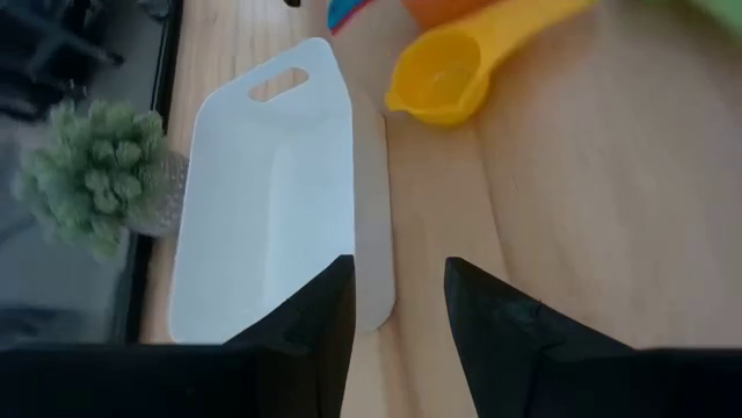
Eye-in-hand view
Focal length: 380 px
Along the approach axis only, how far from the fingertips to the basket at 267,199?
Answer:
22.4 cm more.
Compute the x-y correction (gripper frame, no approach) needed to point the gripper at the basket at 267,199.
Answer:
Move the gripper 10.7 cm left and 4.8 cm down.
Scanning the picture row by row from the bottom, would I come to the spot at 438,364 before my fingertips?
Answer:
Yes.
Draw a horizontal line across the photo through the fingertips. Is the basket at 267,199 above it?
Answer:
Yes.
